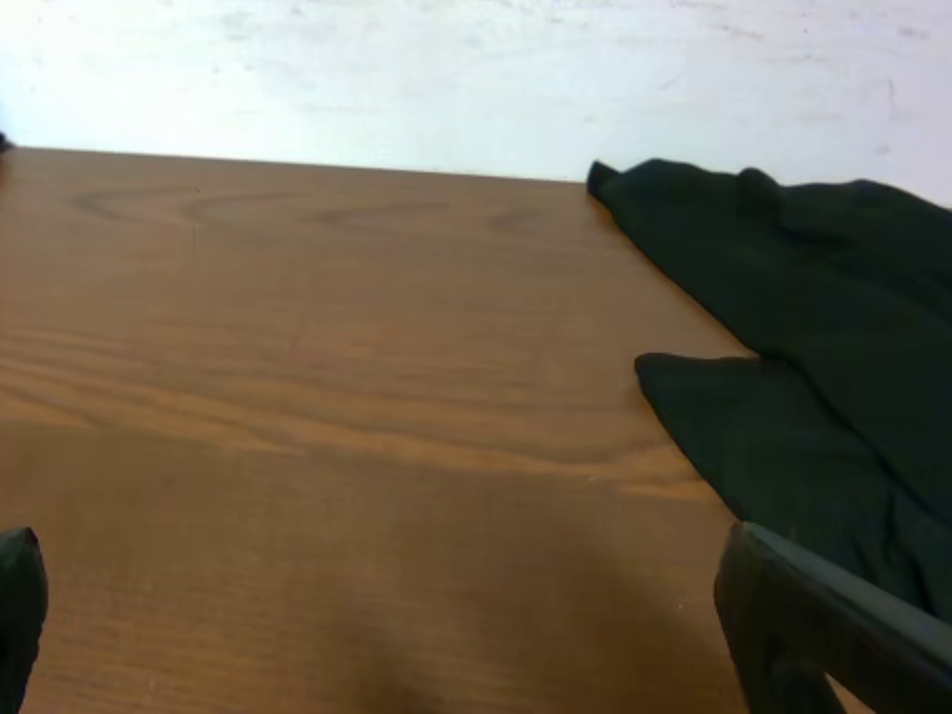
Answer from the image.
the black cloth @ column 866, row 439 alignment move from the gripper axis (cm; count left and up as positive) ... [-23.4, -11.0]
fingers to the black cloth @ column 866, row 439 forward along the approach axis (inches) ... 8.0
